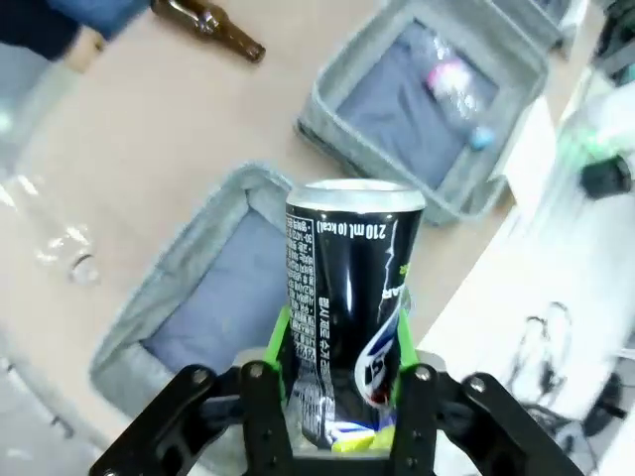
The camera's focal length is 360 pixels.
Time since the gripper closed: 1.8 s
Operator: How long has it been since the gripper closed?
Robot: 1.8 seconds
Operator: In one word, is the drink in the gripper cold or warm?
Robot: Can't tell
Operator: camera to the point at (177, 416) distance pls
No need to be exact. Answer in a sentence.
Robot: The camera depth at the point at (177, 416) is 9 cm.
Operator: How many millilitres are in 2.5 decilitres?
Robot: 250 millilitres
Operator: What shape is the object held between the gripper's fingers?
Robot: It is a cylinder.
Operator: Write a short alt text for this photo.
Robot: A robotic gripper holds up a drink container above a table with fabric bins and bottles.
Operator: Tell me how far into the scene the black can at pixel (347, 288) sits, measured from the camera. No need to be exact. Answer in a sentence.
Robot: The camera's distance to the black can at pixel (347, 288) comes out to 12 cm.
